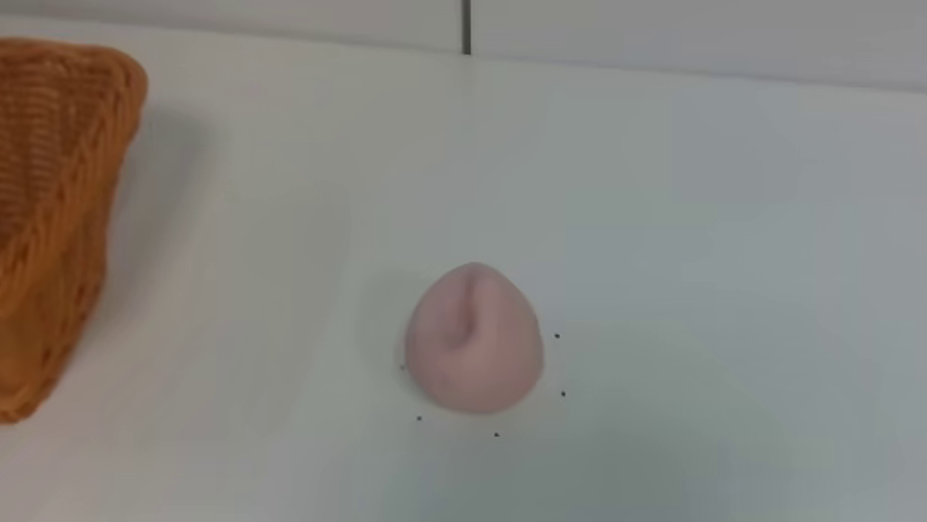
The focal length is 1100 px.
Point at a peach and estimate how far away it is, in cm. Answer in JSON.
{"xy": [475, 339], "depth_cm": 47.8}
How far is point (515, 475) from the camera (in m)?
0.475
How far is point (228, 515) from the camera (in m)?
0.457
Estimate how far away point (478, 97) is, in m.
0.660
